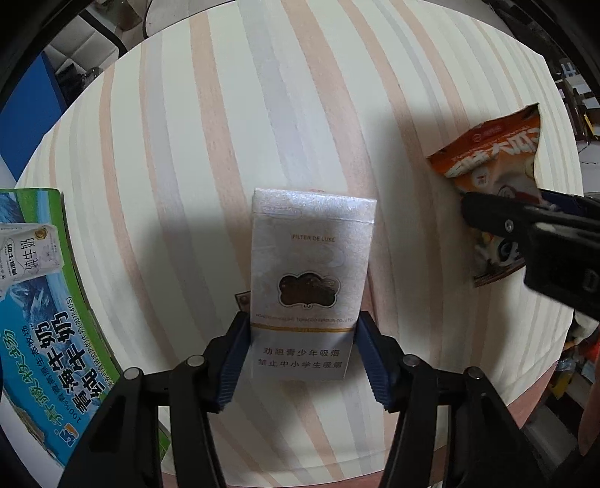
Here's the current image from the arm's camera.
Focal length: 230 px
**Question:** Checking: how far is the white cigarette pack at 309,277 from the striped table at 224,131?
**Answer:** Straight line: 3.1 in.

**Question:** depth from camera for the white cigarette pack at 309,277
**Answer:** I'd say 4.0 in.

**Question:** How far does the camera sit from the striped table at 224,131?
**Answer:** Roughly 3.6 in.

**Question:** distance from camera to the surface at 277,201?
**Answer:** Maybe 3.8 in.

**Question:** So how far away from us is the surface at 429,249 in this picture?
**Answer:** About 4.3 in from the camera.

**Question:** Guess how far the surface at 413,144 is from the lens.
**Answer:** Somewhere near 3.9 in.

